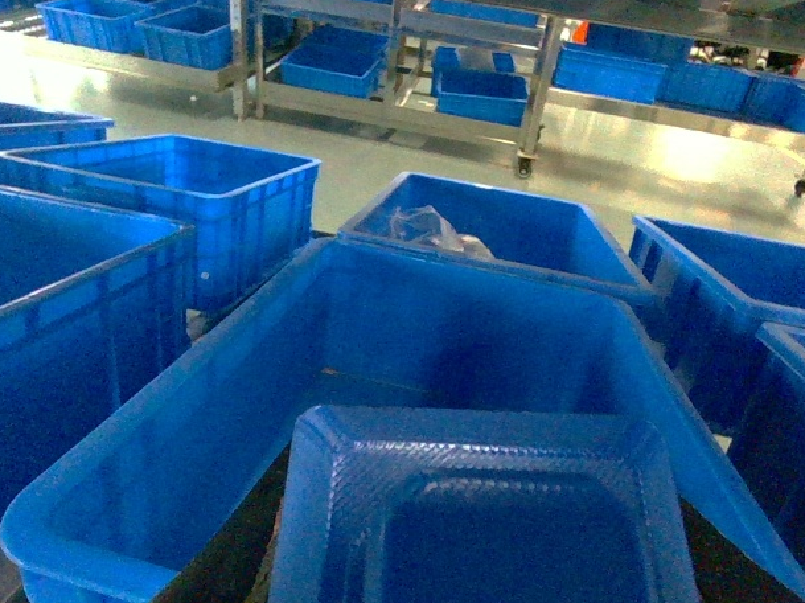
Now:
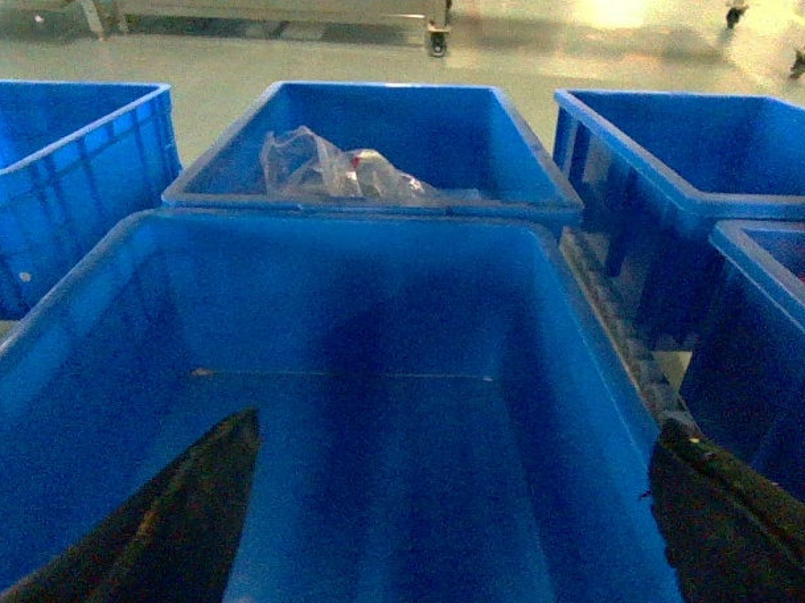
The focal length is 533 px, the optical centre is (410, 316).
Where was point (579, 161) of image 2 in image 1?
[650, 270]
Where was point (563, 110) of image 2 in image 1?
[640, 231]
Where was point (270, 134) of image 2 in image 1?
[397, 208]
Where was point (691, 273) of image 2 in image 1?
[740, 362]
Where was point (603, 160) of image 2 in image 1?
[671, 271]
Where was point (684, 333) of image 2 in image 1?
[727, 420]
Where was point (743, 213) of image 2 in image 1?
[787, 320]
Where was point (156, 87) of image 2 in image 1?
[310, 160]
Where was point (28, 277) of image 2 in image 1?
[207, 276]
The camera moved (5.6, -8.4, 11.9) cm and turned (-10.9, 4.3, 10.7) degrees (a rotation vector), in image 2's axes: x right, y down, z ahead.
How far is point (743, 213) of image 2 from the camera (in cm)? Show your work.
In image 1: (787, 320)
Lens distortion: small
With the camera's turn undone = (787, 320) rotated by (10.9, -4.3, -10.7) degrees = (725, 155)
Shift in y = 155 - 213 = -58 px
Pixels from centre = 155 - 316 = -161 px
Depth = (focal length * move down - pixels from centre * move ahead) / shift = (533 * (-8.4) - (-161) * 11.9) / (-58) = (-4477.2 - (-1915.9)) / (-58) = -2561.3 / (-58) = 44.2 cm
